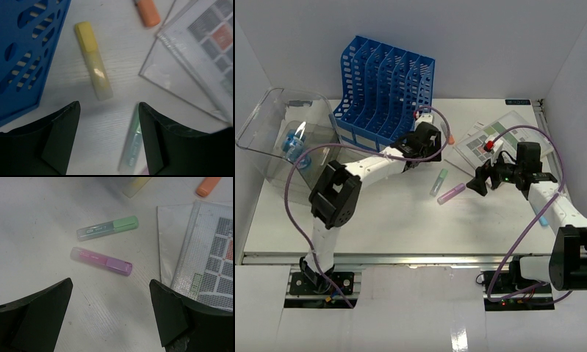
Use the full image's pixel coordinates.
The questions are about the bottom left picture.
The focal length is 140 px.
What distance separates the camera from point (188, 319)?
72 millimetres

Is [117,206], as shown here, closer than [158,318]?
No

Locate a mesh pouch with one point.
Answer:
[207, 261]

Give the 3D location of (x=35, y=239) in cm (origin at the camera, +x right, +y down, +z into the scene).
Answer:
(-17.0, -5.6, 29.5)

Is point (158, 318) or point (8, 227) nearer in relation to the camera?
point (158, 318)

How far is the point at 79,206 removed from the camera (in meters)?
0.295

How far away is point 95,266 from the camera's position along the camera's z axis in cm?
26.8

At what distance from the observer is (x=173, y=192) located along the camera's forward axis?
0.275 metres

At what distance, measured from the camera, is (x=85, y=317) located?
255mm

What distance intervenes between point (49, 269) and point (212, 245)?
0.299 metres

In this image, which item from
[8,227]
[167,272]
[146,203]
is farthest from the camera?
[8,227]

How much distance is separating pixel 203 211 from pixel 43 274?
1.062ft

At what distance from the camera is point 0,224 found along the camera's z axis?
311 millimetres

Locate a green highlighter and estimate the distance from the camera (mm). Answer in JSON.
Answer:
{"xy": [107, 228], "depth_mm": 265}

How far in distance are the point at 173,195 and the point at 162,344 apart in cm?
26.9

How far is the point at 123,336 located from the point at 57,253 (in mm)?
200

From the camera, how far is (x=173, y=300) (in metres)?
0.091

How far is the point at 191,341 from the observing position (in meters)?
0.069

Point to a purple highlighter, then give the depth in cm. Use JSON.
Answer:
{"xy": [101, 261], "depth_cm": 25.5}

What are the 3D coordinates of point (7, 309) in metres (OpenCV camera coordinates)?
(-0.054, 0.021, 0.070)
